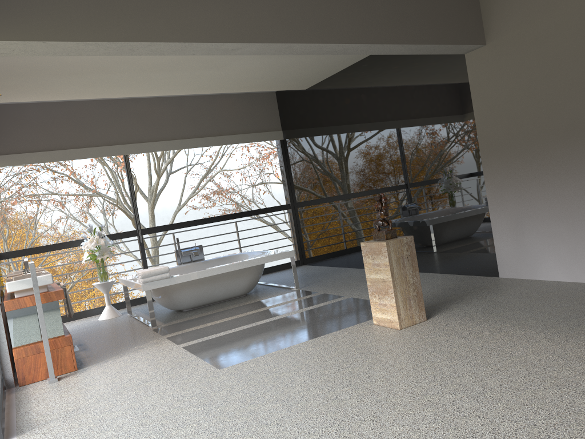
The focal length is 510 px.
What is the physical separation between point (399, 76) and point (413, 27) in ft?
5.11

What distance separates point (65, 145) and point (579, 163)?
620cm

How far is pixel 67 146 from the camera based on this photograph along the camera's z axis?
22.9ft

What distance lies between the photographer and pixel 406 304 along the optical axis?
13.1 ft

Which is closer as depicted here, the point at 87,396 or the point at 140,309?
the point at 87,396

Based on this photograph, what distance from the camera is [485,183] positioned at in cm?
519

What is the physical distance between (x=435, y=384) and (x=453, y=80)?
140 inches

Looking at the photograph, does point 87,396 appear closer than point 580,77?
Yes

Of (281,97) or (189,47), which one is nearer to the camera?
(189,47)

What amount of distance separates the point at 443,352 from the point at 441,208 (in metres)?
2.76

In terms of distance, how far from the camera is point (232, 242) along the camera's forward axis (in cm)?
979

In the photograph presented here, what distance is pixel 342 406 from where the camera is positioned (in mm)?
2729

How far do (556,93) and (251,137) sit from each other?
194 inches

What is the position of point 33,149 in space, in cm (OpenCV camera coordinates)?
(-347, -87, 678)

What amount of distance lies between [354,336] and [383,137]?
3194mm

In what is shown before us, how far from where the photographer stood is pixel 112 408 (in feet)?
10.7

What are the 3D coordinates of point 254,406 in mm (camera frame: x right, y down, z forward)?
(-220, 1108, 2929)

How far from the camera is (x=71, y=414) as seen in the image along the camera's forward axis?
10.8 ft

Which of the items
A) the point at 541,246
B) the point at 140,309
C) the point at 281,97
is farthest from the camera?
the point at 281,97

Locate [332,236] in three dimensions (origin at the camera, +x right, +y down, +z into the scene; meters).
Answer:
(0.61, 0.34, 7.81)

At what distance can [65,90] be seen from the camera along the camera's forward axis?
18.9 ft

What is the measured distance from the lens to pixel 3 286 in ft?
17.8

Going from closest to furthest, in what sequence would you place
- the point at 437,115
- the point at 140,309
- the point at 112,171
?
1. the point at 437,115
2. the point at 140,309
3. the point at 112,171
